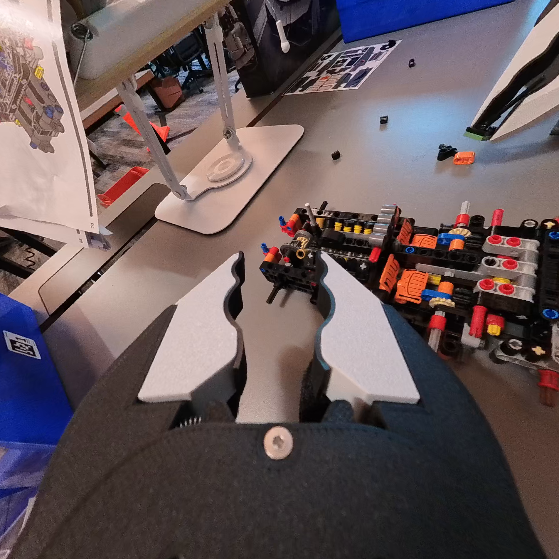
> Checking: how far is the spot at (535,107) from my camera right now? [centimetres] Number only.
16.2
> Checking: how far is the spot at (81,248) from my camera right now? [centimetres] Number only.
39.6
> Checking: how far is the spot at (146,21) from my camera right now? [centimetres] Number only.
18.9
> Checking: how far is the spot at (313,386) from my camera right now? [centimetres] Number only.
8.0
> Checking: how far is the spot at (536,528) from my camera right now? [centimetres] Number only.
10.1
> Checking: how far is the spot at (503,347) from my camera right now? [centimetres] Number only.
11.8
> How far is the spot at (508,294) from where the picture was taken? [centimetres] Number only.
11.9
